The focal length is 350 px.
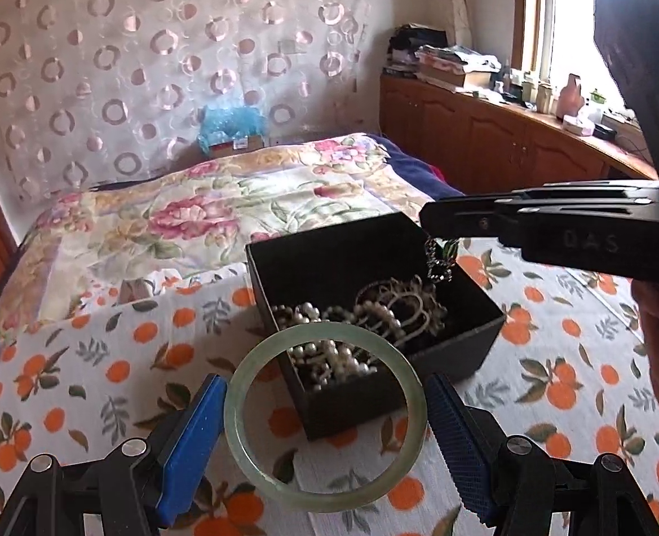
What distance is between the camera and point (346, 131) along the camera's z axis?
211.7 centimetres

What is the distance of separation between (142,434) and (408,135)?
6.902ft

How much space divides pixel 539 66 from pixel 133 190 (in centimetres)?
213.6

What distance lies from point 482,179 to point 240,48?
57.87 inches

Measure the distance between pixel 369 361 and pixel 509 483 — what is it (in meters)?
0.152

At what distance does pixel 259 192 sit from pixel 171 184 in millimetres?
367

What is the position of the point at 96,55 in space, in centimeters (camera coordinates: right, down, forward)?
(-120.4, -113.6, 125.1)

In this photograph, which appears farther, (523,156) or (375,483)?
(523,156)

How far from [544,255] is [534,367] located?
6.49 inches

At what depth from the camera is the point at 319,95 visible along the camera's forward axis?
1913 millimetres

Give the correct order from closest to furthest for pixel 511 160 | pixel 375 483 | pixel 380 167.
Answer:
pixel 375 483 → pixel 380 167 → pixel 511 160

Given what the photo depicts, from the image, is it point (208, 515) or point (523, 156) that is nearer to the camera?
point (208, 515)

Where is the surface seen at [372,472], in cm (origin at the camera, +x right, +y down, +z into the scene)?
(2.4, 11.4, 16.9)

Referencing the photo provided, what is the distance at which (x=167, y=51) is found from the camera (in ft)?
4.710

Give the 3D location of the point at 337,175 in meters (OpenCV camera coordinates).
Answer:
(0.030, -0.321, 1.181)

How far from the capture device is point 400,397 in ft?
0.621

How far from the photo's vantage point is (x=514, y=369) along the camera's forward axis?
0.722 ft

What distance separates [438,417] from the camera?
98 millimetres

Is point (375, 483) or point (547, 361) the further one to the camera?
point (547, 361)

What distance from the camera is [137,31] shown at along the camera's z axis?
1.287 metres

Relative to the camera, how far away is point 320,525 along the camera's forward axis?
14.5 cm

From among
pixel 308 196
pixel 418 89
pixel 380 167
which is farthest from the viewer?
pixel 418 89

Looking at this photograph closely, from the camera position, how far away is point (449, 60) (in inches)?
57.13
